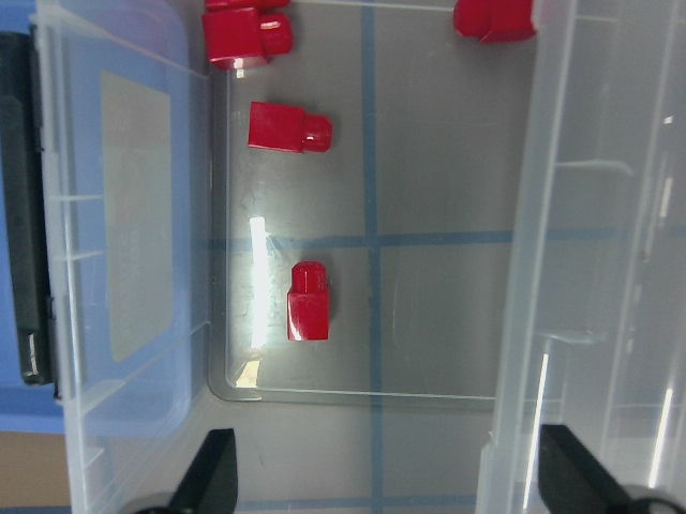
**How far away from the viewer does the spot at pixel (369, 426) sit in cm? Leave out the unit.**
42.2

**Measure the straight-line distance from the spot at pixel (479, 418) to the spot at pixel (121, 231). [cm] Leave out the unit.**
31.9

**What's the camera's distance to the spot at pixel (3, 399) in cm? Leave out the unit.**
40.5

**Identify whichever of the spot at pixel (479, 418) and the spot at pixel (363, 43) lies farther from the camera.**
spot at pixel (479, 418)

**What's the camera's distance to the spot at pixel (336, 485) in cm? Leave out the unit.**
43.2

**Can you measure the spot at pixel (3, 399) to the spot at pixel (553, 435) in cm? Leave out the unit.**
43.6

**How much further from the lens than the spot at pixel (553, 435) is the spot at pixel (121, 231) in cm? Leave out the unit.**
12.7

